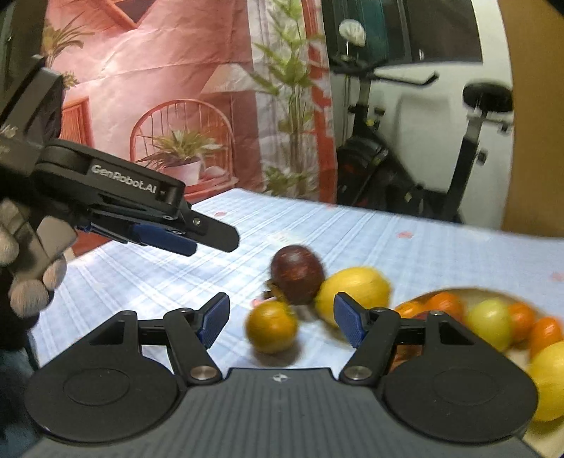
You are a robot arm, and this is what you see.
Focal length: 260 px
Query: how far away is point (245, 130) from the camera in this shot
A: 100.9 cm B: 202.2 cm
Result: A: 100.9 cm
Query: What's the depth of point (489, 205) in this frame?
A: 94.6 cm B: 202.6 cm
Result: A: 94.6 cm
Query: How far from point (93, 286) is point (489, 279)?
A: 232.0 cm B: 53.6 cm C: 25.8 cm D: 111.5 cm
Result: B: 53.6 cm
